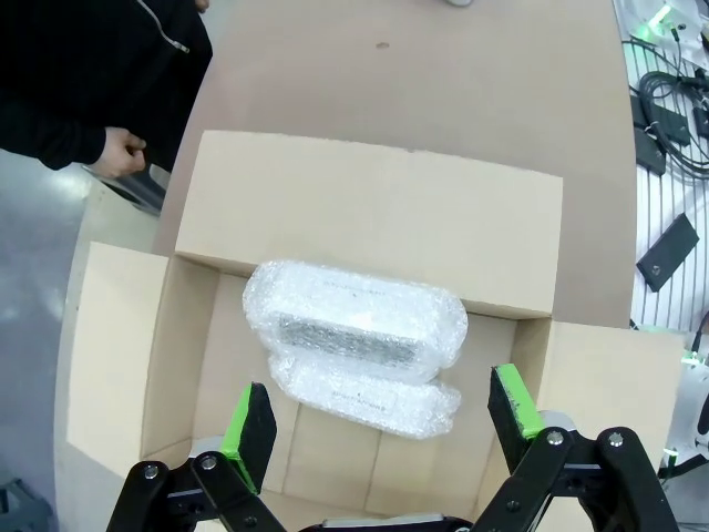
At what distance from the camera does the spot at x=76, y=212 appear?
155.1 cm
What's the camera's distance to the spot at x=421, y=497?
39.6 cm
Tell me the distance from the camera to the spot at x=577, y=285.
41.4 cm
How far is the spot at x=527, y=94 from me, looking through this camera?
44.4 cm
